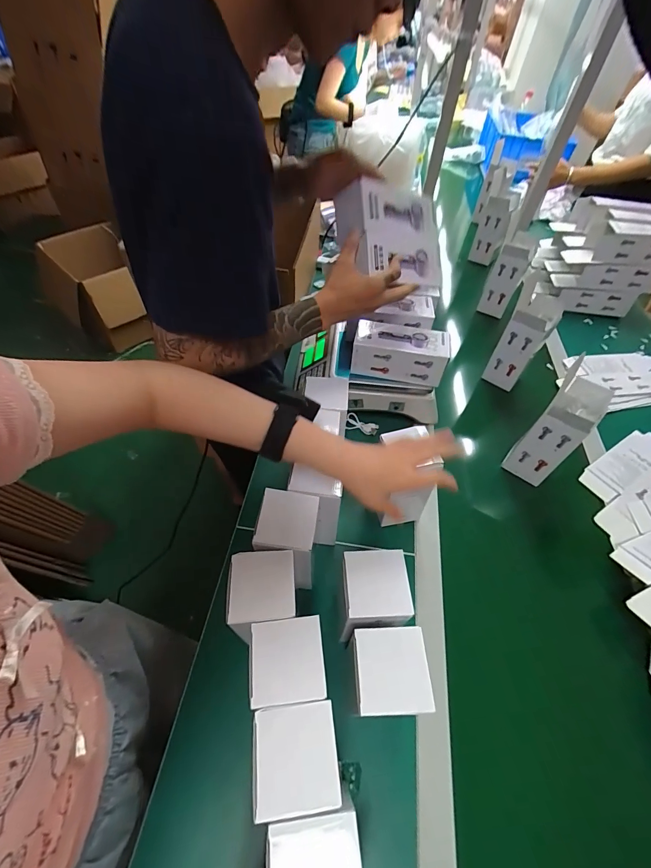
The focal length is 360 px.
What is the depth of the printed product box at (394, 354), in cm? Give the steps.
Edges: (352, 347), (448, 362)
Physical span ≈ 17.7 cm
Span in pixels = √((448 - 352)² + (362 - 347)²) = 97 px
Depth = focal length · physical span / span in pixels = 360 · 17.7 / 97 = 65.7 cm
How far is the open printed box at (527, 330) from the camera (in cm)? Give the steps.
Edges: (542, 271), (491, 384)
Physical span ≈ 26.6 cm
Span in pixels = √((542 - 491)² + (384 - 271)²) = 124 px
Depth = focal length · physical span / span in pixels = 360 · 26.6 / 124 = 77.2 cm
